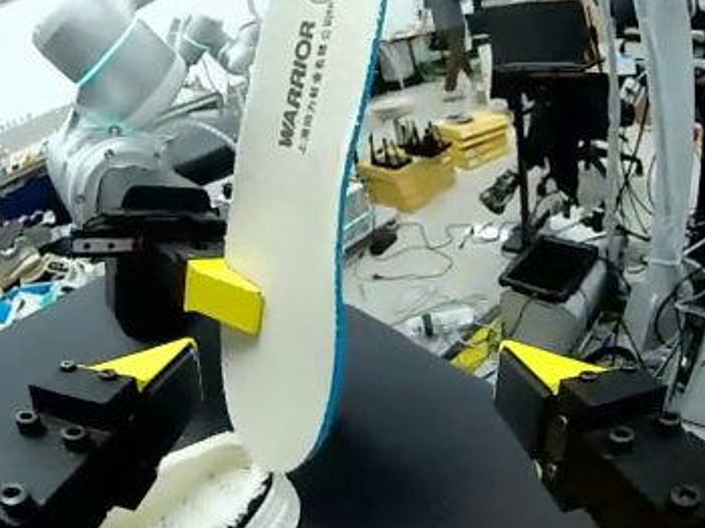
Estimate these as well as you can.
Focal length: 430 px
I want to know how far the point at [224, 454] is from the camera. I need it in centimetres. 25.2 centimetres
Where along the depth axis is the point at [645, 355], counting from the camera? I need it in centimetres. 90.8 centimetres
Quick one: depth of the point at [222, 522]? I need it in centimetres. 18.2 centimetres
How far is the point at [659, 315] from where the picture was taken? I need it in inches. 34.3 inches
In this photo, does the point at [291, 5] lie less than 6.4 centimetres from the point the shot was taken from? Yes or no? no
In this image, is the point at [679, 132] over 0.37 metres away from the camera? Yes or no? yes
